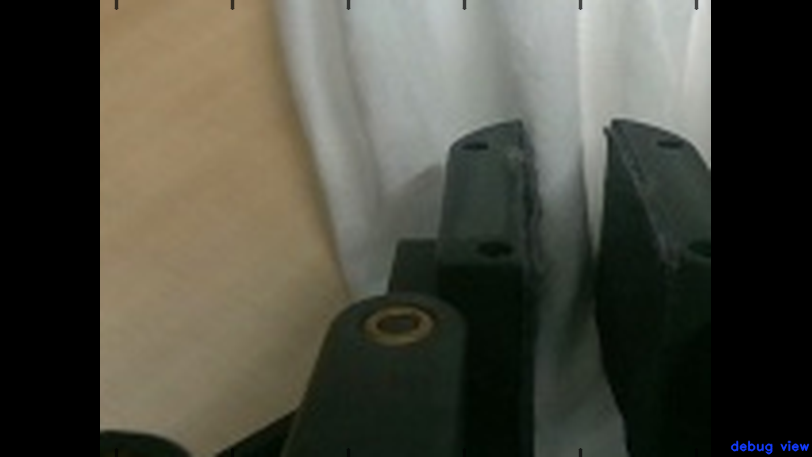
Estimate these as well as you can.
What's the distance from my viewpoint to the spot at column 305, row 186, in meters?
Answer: 0.145 m
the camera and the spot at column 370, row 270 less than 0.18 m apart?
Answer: yes
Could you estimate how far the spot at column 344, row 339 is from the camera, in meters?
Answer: 0.071 m
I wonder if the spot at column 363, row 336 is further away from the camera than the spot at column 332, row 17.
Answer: no
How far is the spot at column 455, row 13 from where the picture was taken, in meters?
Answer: 0.140 m
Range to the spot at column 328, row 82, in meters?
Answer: 0.147 m
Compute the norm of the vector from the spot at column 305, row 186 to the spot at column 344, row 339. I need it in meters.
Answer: 0.077 m
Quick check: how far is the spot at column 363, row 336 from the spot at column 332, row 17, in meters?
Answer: 0.094 m
